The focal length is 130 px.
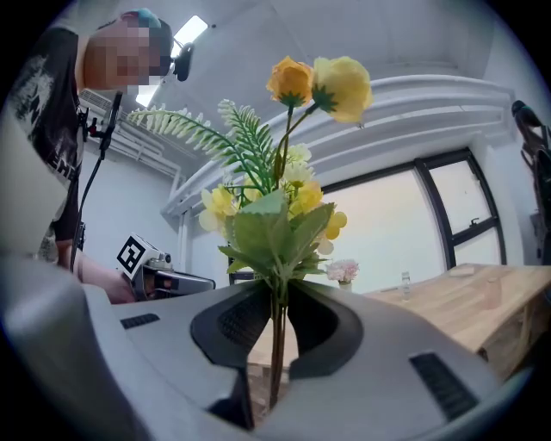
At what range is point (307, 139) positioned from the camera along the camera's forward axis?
98.2 centimetres

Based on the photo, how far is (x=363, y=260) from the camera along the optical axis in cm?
106.7

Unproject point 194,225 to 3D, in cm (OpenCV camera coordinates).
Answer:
(-152.6, 12.5, 212.7)

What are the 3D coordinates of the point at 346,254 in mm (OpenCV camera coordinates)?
(671, 354, 1163)

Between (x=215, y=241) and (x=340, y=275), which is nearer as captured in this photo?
(x=340, y=275)

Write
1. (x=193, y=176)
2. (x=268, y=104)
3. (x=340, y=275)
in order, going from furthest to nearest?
(x=268, y=104)
(x=193, y=176)
(x=340, y=275)

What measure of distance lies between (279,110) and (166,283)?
221.7cm

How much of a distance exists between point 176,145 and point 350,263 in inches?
117.75

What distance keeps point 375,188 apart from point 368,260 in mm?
734

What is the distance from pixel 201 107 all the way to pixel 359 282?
9.723 feet

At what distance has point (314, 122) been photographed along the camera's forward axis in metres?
0.862

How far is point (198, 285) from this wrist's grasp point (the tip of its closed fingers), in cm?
16.0

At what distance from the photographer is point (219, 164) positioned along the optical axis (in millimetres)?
1134

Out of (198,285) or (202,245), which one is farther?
(202,245)

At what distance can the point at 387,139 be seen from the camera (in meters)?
0.857

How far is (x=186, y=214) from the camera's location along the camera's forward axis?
6.408 feet

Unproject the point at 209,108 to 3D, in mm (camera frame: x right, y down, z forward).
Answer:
(-1004, -1622, 1436)

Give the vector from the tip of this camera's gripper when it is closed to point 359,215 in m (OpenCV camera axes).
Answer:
(0.825, -0.079, 1.076)

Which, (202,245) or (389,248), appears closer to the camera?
(389,248)

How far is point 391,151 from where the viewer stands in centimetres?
82.4

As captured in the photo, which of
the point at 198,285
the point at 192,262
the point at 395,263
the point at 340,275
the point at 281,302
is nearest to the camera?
the point at 281,302

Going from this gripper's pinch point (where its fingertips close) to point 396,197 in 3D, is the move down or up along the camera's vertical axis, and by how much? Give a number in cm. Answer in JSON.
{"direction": "up", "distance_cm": 25.9}

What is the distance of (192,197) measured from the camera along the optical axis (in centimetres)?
162.8

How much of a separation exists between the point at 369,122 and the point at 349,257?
1.231 meters

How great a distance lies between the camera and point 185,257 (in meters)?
1.767

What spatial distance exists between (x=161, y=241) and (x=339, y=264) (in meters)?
2.577

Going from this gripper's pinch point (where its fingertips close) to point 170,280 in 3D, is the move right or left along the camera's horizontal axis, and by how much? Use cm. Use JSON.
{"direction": "left", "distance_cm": 17.1}
